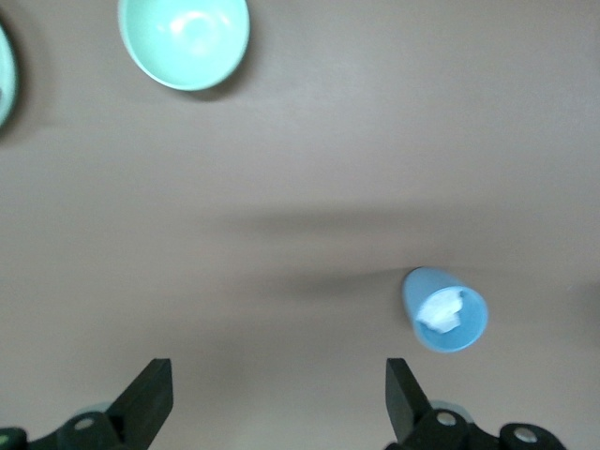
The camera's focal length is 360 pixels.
The surface at [117, 192] sits 0.475 m from the camera.
The distance from the camera to the surface at [175, 97] is 0.447 m.
The front-to-back separation from the surface at [24, 142] back to the surface at [212, 435] is 0.098 m.
Along the camera's viewing axis, the surface at [183, 176] is 0.469 m out.
From the lens, the surface at [139, 318] is about 0.515 m away.
